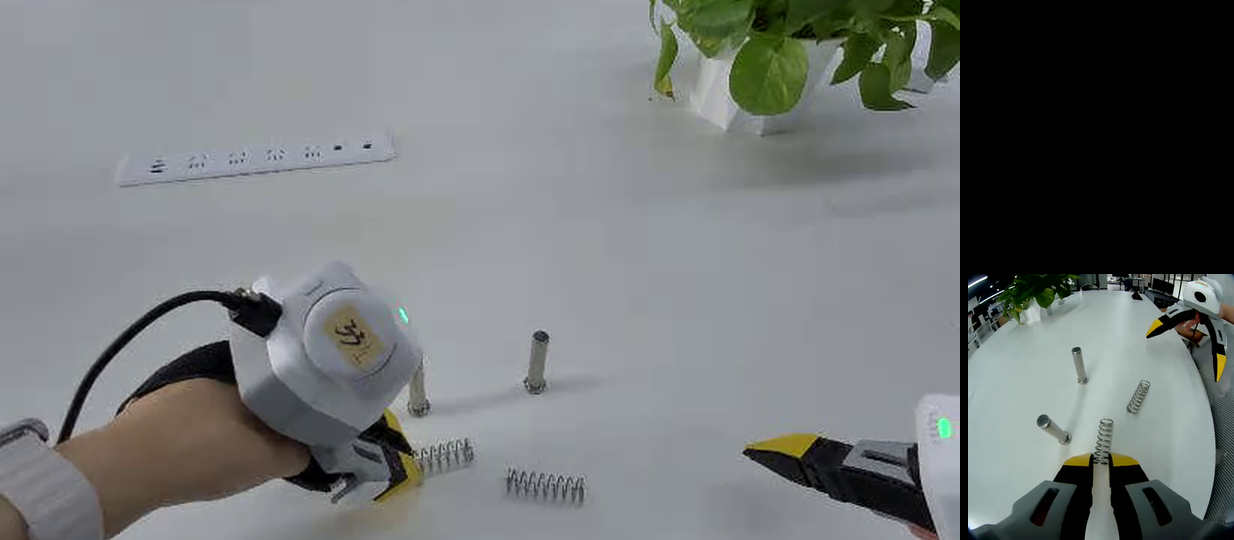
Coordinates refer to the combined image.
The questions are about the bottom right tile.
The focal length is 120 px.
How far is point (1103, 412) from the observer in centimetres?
15.1

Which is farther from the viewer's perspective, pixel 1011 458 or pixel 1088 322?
pixel 1088 322

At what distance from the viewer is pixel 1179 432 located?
13.3cm

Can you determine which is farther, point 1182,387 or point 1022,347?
point 1022,347

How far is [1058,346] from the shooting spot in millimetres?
231

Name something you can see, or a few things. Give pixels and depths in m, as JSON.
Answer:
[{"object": "spring", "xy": [1104, 439], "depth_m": 0.135}]

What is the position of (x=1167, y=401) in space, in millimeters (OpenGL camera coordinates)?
(101, 8, -157)

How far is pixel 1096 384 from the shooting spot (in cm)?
17.3

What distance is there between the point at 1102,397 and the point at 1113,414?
0.096ft

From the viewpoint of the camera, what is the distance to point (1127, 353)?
0.685 feet

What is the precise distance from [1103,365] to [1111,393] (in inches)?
2.38

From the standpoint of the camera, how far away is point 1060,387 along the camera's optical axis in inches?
6.81

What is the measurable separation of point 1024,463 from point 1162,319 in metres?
0.338

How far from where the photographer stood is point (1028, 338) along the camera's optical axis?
27.6cm

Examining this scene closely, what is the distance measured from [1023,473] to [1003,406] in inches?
4.98

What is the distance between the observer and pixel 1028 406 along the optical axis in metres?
0.158

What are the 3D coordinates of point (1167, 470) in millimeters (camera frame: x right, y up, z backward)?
(81, -78, -112)
